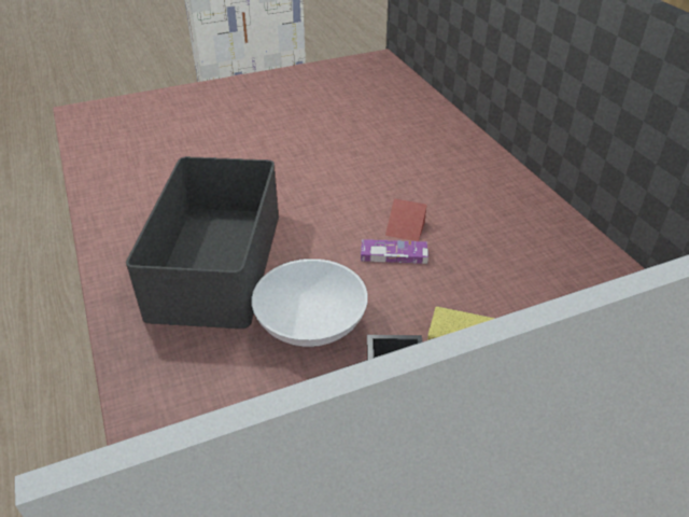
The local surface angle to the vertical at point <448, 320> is 90 degrees.
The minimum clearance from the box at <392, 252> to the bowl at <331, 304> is 7.5 cm.
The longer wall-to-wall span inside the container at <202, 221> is 26.5 cm.
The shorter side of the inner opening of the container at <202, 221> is 15.0 cm.
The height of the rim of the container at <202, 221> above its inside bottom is 10.2 cm.
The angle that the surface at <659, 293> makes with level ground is 90 degrees.
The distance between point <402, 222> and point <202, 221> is 33.2 cm.
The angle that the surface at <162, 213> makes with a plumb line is 0 degrees.
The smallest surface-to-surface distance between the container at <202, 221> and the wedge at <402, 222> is 18.1 cm.
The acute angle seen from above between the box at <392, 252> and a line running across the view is 4 degrees.
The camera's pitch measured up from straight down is 49 degrees.
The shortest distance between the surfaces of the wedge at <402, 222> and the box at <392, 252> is 1.6 cm.
